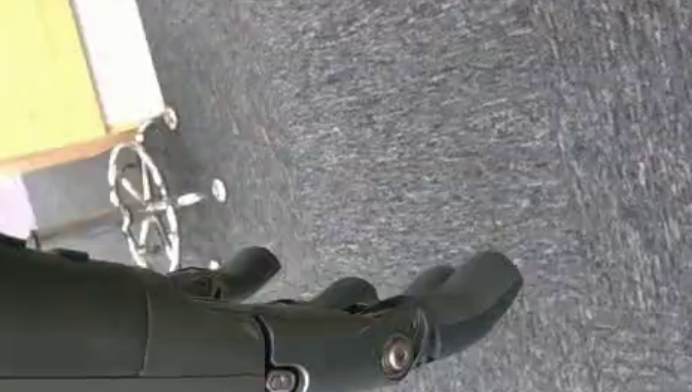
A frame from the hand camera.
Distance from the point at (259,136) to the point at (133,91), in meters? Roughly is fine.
I get 0.42 m.
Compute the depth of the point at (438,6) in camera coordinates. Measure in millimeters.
Roughly 734 mm from the viewpoint.
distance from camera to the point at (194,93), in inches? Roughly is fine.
Somewhere near 47 in.
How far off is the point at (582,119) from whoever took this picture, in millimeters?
638 mm, roughly.
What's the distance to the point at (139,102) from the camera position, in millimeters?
Its depth is about 1348 mm.
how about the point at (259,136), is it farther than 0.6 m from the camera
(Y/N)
Y
